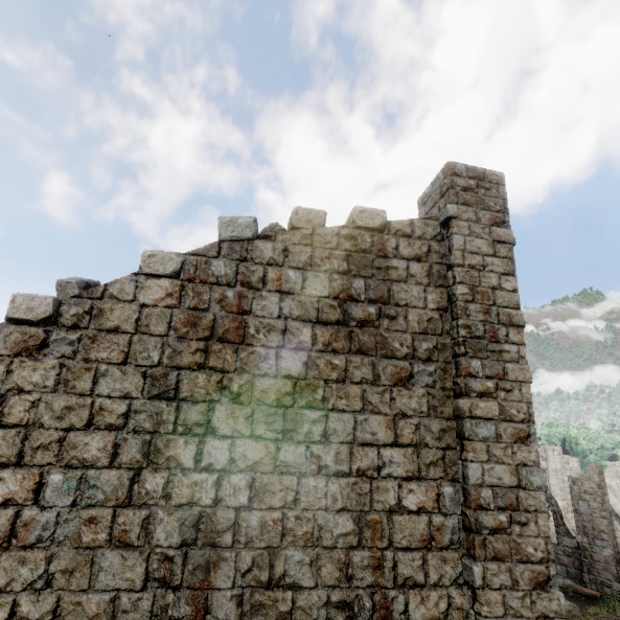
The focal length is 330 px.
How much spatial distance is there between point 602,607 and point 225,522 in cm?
1976

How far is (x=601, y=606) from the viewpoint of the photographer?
48.7 feet

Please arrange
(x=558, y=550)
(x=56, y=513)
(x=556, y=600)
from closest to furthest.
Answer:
(x=56, y=513) < (x=556, y=600) < (x=558, y=550)

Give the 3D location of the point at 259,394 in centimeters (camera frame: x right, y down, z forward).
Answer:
(-79, 133, 519)

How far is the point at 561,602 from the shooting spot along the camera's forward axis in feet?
15.9

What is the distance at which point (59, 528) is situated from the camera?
4.19 meters

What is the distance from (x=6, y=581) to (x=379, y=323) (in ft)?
20.1

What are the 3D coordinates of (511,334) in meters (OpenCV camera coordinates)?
(3.59, 0.44, 6.04)

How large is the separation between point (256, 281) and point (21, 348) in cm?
353

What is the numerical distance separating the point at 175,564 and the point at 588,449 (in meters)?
46.6

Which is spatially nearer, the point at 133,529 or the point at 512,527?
the point at 133,529

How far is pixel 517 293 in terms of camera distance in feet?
20.7

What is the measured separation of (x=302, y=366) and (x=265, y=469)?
1.64 m

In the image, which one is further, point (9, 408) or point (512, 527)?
point (512, 527)

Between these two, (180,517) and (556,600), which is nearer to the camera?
(180,517)

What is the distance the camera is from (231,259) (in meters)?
5.74

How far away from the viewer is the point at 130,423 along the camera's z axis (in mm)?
4706

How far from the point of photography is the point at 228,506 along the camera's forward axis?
4657 mm

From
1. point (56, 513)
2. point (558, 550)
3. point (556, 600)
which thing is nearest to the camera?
point (56, 513)

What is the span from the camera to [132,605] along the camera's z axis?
412 cm

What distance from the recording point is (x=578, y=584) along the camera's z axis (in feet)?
51.9

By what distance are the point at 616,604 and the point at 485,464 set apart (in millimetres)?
17342

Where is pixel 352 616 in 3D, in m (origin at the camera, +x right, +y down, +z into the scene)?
(0.59, 4.22, 4.53)
